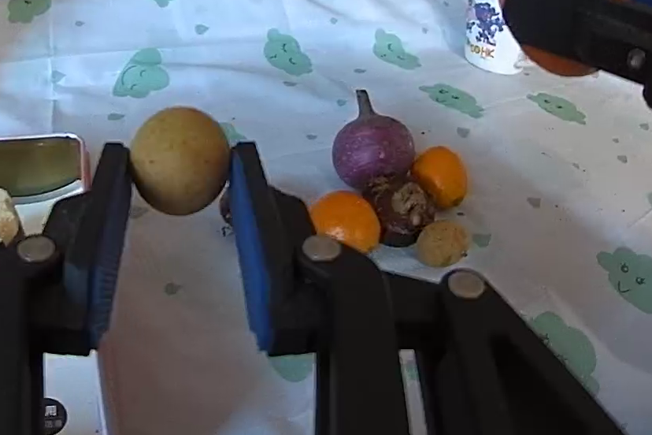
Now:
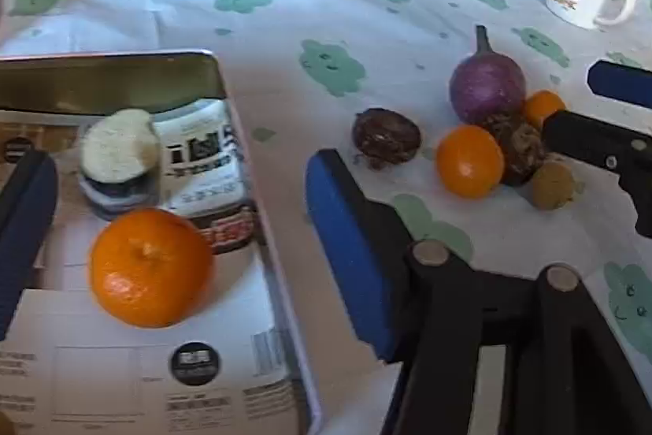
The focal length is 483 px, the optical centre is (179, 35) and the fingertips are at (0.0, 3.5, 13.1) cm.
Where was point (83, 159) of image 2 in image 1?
out of view
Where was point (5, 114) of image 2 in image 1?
out of view
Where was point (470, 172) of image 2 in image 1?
[342, 235]
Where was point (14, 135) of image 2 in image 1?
out of view
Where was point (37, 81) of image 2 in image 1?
out of view
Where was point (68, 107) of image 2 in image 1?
out of view
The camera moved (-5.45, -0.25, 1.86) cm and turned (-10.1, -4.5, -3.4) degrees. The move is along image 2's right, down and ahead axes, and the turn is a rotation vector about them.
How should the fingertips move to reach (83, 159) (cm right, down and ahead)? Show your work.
Match in image 1: out of view, so can't triangulate
Depth ≈ 19.9 cm
Right of the camera ≈ -4.1 cm
Down from the camera ≈ 5.3 cm
Offset = (right, down, depth) − fingertips = (-4.1, 5.3, 19.9) − (0.0, 3.5, 13.1) = (-4.1, 1.8, 6.8) cm
Between the fingers? no
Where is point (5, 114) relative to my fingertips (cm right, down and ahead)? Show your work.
Match in image 1: out of view, so can't triangulate
Depth ≈ 26.2 cm
Right of the camera ≈ -10.0 cm
Down from the camera ≈ 4.5 cm
Offset = (right, down, depth) − fingertips = (-10.0, 4.5, 26.2) − (0.0, 3.5, 13.1) = (-10.0, 1.0, 13.1) cm
Between the fingers? no
